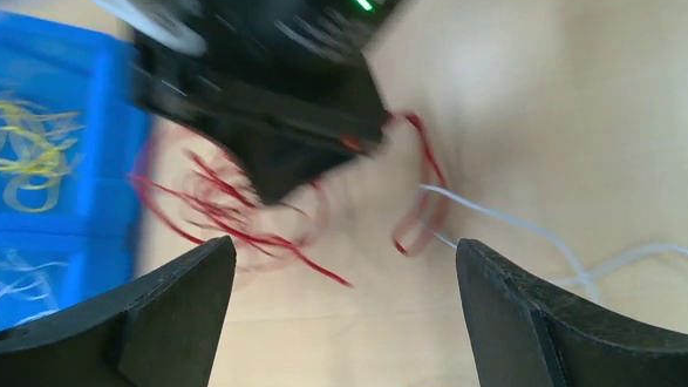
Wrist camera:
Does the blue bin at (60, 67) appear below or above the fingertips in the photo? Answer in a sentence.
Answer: In the photo, the blue bin at (60, 67) is above the fingertips.
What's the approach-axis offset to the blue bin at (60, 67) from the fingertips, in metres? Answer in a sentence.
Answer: The remaining forward travel before the fingers are even with the blue bin at (60, 67) is 0.243 m.
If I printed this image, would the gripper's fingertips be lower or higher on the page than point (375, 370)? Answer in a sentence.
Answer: In the image, the gripper's fingertips appear higher than point (375, 370).
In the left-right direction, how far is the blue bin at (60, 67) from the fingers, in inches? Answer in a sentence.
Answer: The left/right displacement of the blue bin at (60, 67) relative to the tool tip is 9.7 in left.
